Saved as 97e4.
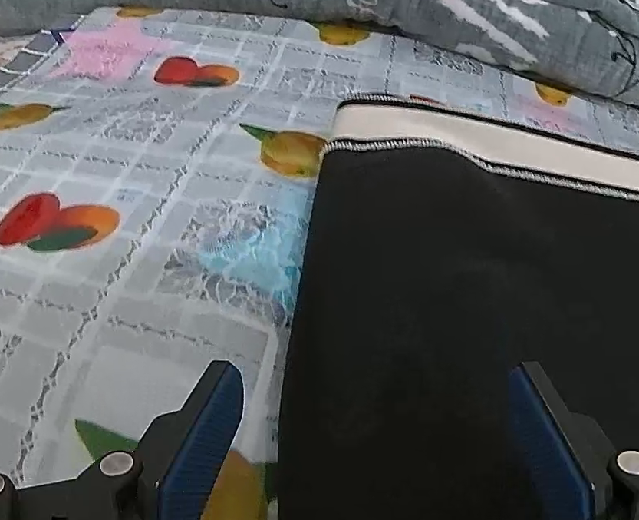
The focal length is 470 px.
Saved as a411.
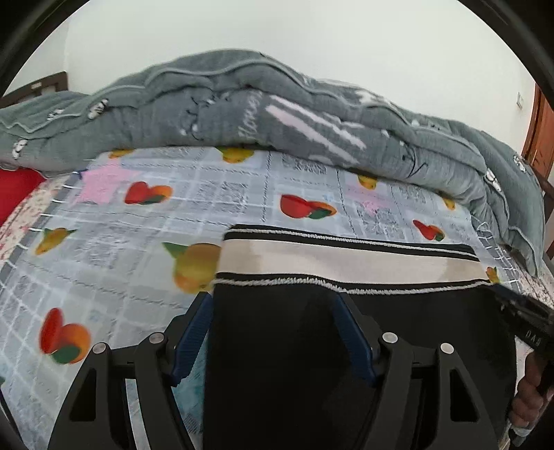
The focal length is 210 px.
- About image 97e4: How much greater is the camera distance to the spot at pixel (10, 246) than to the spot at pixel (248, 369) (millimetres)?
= 32
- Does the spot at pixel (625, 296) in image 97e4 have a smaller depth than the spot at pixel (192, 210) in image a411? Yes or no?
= Yes.
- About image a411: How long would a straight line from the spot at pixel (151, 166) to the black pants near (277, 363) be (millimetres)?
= 351
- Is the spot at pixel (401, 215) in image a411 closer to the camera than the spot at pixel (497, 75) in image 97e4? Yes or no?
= Yes.
